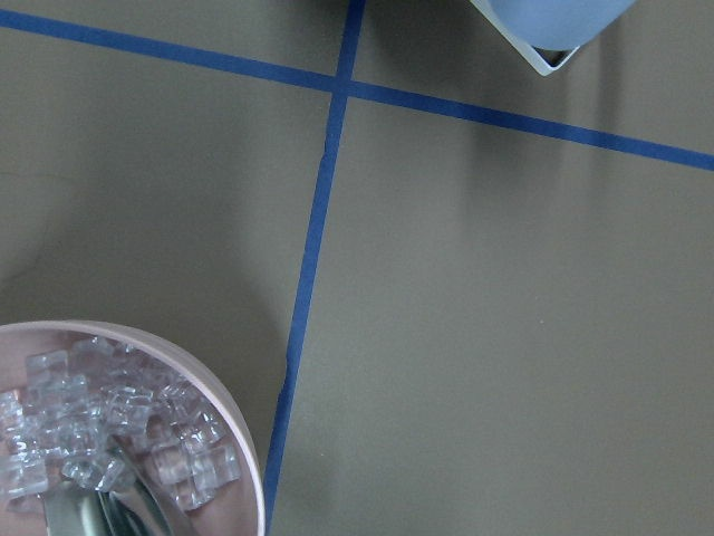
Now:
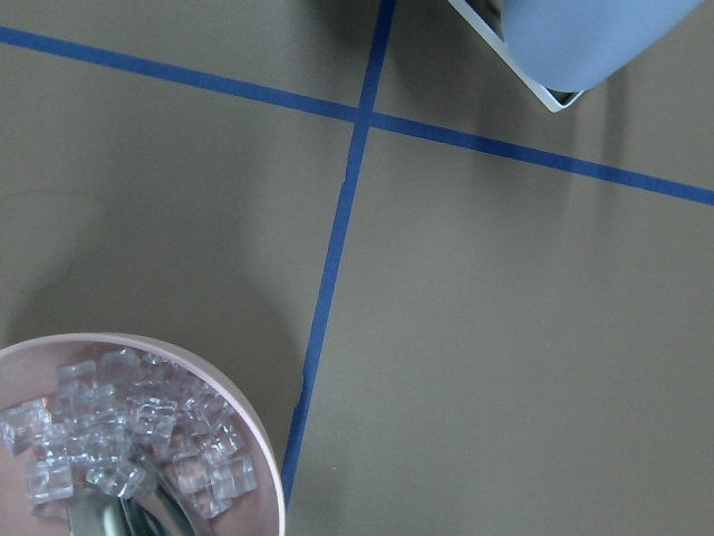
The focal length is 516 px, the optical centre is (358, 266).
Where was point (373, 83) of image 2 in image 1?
[350, 49]
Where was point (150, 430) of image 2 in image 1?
[125, 421]
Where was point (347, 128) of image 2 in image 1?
[324, 99]
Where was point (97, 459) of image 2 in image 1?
[72, 452]
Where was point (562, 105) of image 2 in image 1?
[552, 67]
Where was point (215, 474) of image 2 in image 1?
[197, 464]
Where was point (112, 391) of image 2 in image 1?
[83, 381]
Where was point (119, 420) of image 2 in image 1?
[93, 411]
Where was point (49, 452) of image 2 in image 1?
[23, 446]
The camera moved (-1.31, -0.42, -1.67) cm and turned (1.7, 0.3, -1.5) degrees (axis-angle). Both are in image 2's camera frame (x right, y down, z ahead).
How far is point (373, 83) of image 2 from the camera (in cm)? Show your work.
Match in image 1: (350, 49)
Lens distortion: small
Without the rotation = (350, 49) rotated by (-1.7, -0.3, 1.5) degrees = (353, 67)
Disparity in x = 353 - 373 = -20 px
Pixels from centre = 353 - 358 = -5 px
Depth = (focal length × move right - pixels from centre × move ahead) / disparity = (516 × (-1.31) - (-5) × (-1.67)) / (-20) = (-675.96 - 8.35) / (-20) = -684.31 / (-20) = 34.2 cm
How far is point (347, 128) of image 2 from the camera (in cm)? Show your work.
Match in image 1: (324, 99)
Lens distortion: small
Without the rotation = (324, 99) rotated by (-1.7, -0.3, 1.5) degrees = (326, 115)
Disparity in x = 326 - 347 = -21 px
Pixels from centre = 326 - 358 = -32 px
Depth = (focal length × move right - pixels from centre × move ahead) / disparity = (516 × (-1.31) - (-32) × (-1.67)) / (-21) = (-675.96 - 53.44) / (-21) = -729.4 / (-21) = 34.7 cm
